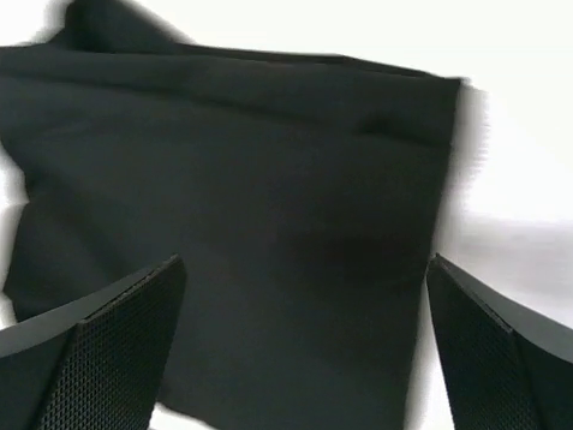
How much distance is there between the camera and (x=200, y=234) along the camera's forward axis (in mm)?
272

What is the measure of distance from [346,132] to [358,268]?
2.69 inches

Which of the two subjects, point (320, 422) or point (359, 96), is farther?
point (320, 422)

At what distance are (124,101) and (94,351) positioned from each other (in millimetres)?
196

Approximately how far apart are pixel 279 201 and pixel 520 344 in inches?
6.78

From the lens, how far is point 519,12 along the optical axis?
16.5 centimetres

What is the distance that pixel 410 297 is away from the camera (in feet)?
0.742

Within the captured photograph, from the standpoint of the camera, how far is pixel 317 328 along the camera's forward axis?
0.853ft

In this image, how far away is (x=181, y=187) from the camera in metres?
0.265

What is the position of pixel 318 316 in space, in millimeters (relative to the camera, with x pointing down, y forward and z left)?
(55, 257, -18)

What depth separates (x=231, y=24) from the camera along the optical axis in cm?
22.9

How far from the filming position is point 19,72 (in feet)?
0.971

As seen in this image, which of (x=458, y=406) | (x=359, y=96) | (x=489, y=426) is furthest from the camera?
(x=359, y=96)

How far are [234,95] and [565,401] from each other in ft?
0.649

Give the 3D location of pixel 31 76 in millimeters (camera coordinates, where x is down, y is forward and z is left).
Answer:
(-83, 291, 152)

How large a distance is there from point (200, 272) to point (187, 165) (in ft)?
0.211

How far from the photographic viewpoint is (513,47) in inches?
6.72

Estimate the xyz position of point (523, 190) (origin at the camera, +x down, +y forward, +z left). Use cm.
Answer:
(-1.0, 18.9, -9.9)

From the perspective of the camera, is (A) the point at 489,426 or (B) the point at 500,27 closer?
(A) the point at 489,426

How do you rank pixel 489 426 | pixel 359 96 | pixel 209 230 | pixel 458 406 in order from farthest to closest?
1. pixel 209 230
2. pixel 359 96
3. pixel 458 406
4. pixel 489 426

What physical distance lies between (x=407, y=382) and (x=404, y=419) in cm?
2.9

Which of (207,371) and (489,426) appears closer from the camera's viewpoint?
(489,426)

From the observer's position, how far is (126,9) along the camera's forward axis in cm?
25.1
